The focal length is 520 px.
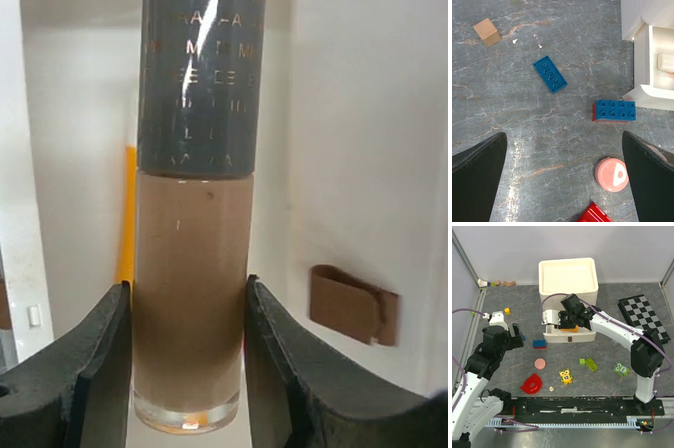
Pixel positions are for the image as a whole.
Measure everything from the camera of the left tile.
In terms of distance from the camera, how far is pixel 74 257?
0.257 metres

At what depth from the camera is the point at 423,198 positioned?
16.2 centimetres

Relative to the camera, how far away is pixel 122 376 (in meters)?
0.114

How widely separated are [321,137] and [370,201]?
0.032 metres

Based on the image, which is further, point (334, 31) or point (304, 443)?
point (334, 31)

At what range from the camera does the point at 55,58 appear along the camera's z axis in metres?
0.227

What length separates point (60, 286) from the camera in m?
0.255

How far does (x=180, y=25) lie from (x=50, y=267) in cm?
16.6

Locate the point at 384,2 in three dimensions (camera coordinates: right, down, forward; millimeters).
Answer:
(49, -68, 162)

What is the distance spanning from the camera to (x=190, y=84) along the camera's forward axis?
0.391 feet

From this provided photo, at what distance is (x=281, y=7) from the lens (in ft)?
0.685

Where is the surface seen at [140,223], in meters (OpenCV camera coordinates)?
(-0.021, 0.000, 0.130)

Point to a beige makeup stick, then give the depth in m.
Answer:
(193,234), 0.124 m

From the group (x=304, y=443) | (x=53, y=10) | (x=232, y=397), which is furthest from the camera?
(x=53, y=10)

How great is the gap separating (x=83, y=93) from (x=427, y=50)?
0.483 feet

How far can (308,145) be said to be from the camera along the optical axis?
20.4 centimetres

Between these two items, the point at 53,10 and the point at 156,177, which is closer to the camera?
the point at 156,177

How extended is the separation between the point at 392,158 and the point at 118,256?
0.147 m
